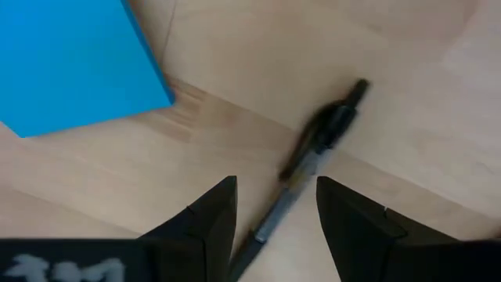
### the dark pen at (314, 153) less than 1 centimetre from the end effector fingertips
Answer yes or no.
No.

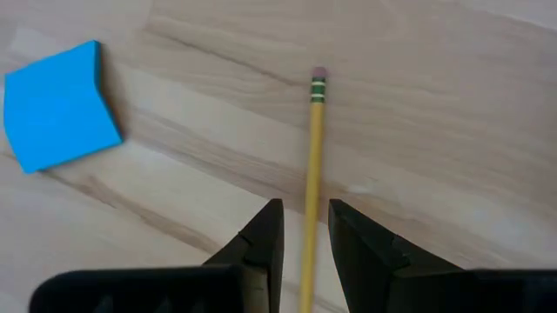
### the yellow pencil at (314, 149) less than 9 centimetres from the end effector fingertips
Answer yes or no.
Yes.

